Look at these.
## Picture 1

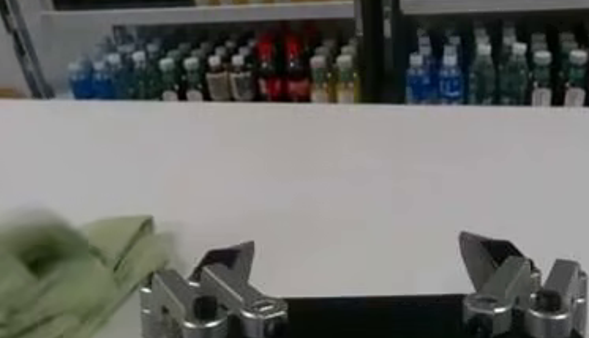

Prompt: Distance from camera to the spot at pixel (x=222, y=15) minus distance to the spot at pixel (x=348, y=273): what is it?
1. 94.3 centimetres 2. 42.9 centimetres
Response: 1.

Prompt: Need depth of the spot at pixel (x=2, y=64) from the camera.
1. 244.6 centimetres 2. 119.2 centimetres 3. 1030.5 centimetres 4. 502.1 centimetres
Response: 1.

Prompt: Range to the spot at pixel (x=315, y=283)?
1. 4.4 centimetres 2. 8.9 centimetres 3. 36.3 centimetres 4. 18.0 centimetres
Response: 3.

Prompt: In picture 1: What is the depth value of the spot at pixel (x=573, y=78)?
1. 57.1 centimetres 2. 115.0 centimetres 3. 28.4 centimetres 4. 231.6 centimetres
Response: 2.

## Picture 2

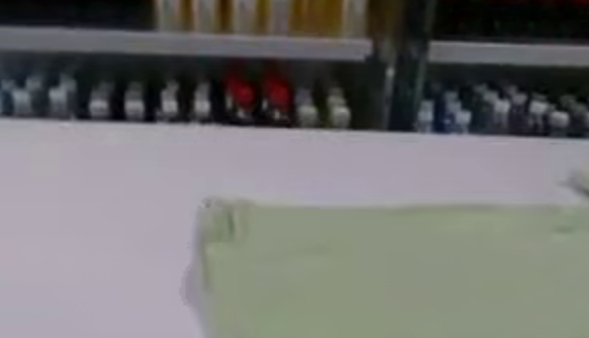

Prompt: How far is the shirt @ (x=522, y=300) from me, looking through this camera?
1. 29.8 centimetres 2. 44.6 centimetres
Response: 2.

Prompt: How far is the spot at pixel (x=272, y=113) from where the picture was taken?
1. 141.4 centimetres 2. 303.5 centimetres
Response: 1.

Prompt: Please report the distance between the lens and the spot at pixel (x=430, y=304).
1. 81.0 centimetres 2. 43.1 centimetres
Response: 2.

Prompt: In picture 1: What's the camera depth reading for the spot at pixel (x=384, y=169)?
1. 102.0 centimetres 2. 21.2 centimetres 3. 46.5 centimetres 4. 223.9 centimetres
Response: 3.

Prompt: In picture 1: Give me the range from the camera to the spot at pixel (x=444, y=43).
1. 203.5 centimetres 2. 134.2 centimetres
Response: 2.

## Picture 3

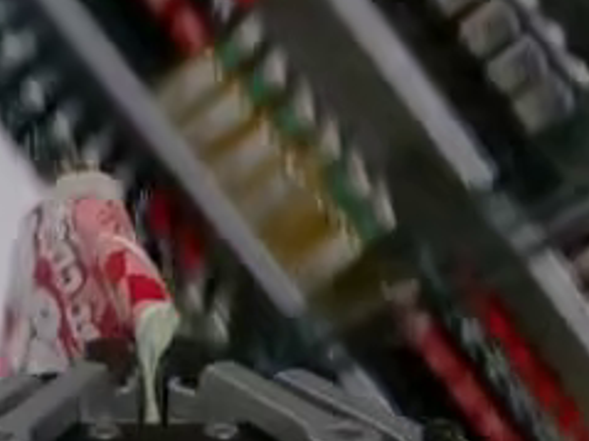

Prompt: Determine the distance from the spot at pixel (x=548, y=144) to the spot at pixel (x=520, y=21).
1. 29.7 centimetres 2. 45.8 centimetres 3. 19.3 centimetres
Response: 3.

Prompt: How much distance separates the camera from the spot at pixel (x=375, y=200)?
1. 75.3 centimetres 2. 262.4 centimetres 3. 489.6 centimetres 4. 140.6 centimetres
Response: 4.

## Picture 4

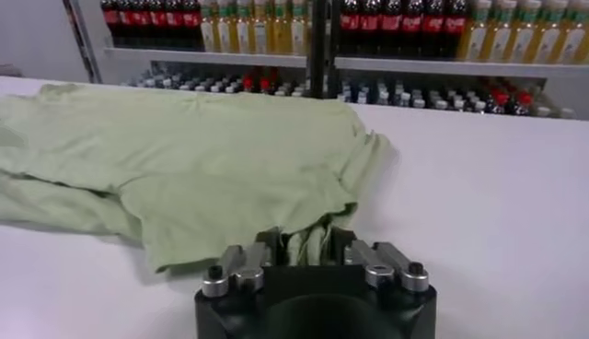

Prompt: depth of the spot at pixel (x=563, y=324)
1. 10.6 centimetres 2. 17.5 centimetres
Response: 2.

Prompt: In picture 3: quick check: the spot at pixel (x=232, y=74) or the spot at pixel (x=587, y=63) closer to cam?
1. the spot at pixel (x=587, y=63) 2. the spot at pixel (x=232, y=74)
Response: 2.

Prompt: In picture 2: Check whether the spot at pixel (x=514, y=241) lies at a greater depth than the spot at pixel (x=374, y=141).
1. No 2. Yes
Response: 1.

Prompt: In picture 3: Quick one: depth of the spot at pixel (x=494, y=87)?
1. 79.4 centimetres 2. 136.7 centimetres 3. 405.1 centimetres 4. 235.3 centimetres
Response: 2.

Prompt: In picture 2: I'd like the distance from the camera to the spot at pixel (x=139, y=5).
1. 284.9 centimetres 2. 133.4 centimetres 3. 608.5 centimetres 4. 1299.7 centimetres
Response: 2.

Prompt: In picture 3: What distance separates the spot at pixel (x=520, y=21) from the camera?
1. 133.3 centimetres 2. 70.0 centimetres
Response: 1.

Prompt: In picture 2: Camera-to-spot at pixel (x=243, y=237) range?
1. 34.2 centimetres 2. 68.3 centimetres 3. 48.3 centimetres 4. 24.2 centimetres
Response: 3.

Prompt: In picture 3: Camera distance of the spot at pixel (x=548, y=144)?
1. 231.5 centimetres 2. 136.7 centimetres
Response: 2.

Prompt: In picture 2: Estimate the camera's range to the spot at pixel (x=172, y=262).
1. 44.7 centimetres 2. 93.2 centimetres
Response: 1.

